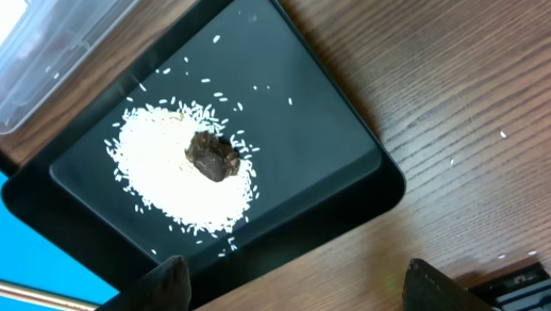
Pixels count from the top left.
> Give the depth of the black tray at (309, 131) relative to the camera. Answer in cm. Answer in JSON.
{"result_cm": 27}
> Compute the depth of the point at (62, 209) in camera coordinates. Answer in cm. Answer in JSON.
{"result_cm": 31}
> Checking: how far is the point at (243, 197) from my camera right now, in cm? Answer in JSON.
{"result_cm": 30}
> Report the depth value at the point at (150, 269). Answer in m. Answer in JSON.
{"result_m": 0.35}
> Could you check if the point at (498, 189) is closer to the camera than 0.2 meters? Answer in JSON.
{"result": false}
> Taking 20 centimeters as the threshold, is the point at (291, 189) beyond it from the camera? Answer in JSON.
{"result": true}
